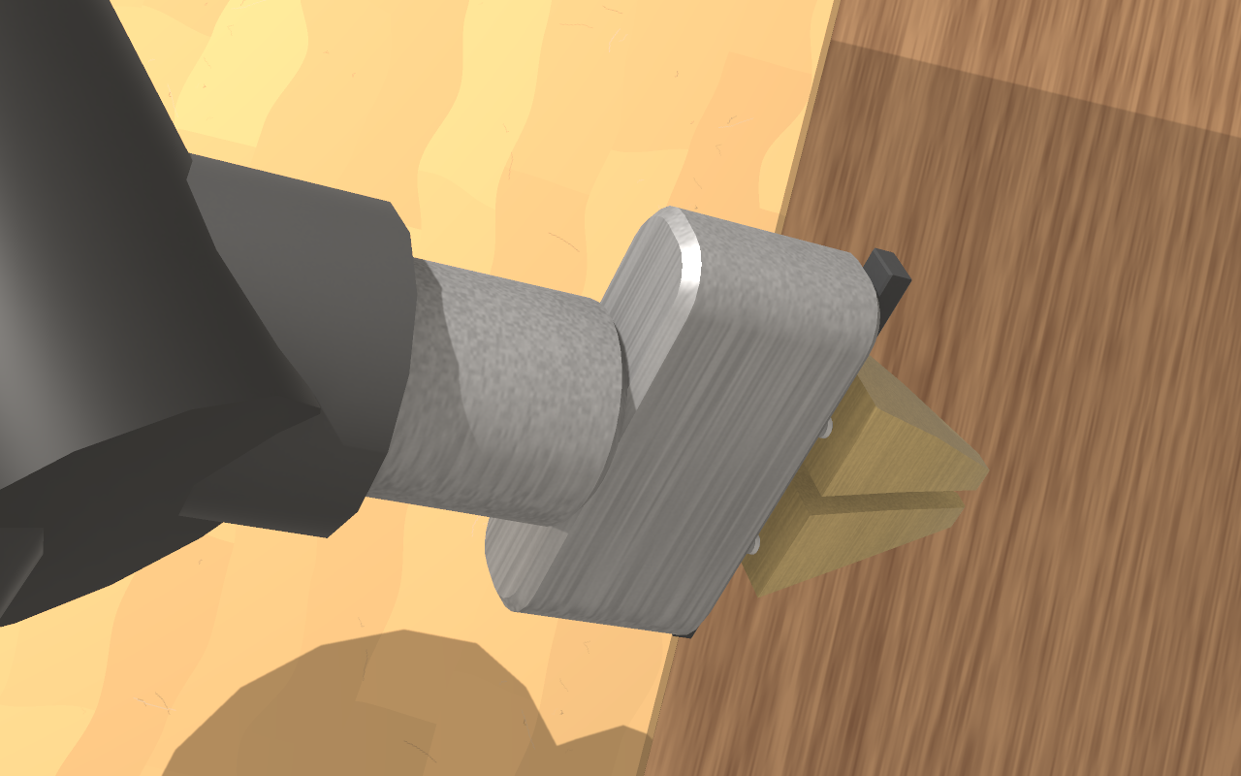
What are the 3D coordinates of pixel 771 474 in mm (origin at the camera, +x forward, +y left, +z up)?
(408, -32, -18)

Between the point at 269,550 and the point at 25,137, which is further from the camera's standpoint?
the point at 269,550

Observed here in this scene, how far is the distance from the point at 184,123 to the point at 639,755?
0.227 metres

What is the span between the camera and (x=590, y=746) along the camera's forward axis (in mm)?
524

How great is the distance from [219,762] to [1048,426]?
1.020 metres

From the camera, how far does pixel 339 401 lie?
34.4cm

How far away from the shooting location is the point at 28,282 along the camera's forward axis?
0.304 metres

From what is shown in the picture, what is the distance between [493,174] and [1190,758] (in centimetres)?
99.5

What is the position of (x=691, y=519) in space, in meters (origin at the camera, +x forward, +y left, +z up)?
(0.410, -0.015, -0.028)

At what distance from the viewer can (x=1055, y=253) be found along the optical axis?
1.476m

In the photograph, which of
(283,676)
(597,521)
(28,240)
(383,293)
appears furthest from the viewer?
(283,676)

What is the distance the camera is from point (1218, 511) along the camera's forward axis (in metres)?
1.428

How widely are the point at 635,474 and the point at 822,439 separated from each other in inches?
1.83

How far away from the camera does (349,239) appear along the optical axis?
1.156 feet

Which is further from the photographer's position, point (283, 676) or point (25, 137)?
point (283, 676)

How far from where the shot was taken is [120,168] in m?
0.324

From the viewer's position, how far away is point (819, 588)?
141.7 centimetres

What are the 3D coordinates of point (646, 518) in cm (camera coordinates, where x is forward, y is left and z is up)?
(40.6, -0.5, -2.8)

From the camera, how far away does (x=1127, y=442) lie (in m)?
1.441

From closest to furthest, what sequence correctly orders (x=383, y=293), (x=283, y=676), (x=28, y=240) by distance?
(x=28, y=240) → (x=383, y=293) → (x=283, y=676)

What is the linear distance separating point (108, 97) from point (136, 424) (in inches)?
2.55

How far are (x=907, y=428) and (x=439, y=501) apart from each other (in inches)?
4.13

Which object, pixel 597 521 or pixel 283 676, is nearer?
pixel 597 521
